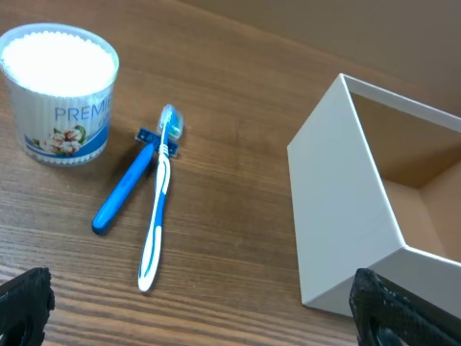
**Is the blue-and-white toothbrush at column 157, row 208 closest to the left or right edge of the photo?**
left

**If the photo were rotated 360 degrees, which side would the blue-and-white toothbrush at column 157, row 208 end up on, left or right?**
left

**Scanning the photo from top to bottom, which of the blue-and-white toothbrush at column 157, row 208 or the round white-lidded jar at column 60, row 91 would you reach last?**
the blue-and-white toothbrush

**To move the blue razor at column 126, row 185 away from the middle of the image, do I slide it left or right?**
left

